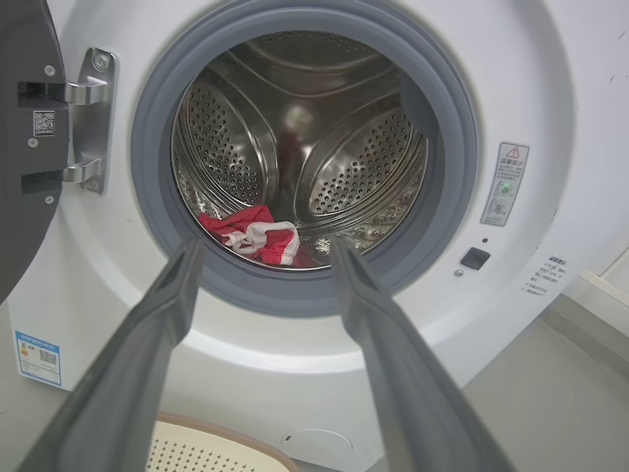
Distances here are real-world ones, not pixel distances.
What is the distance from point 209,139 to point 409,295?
53.5 cm

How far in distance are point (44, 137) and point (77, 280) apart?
0.20m

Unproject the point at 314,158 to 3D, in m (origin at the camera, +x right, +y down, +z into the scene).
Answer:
(-0.002, -0.171, 0.712)

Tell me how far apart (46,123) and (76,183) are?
0.10 metres

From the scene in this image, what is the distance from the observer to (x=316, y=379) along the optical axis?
0.44 metres

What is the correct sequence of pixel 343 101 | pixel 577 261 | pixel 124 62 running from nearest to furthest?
pixel 124 62 → pixel 577 261 → pixel 343 101

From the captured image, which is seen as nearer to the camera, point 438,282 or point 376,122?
point 438,282

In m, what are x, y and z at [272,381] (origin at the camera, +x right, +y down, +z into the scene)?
(-0.059, 0.203, 0.448)

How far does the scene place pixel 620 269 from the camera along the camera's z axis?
152.6cm

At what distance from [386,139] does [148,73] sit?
1.744 feet

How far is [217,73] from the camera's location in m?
0.62

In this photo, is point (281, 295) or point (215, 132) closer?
point (281, 295)

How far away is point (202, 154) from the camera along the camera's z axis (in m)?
0.71

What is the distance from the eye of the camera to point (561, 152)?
0.30 metres

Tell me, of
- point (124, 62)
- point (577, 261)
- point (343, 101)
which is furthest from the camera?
point (343, 101)

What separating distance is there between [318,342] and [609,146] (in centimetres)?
35.9

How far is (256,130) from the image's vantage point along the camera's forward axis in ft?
2.22

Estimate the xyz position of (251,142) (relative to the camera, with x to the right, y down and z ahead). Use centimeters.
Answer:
(-13.9, -20.5, 69.2)

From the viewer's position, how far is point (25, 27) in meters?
0.18

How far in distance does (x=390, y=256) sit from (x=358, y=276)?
0.32m

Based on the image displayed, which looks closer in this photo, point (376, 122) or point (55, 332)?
point (55, 332)

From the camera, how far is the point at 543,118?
294mm

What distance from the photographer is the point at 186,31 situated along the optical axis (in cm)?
25.5
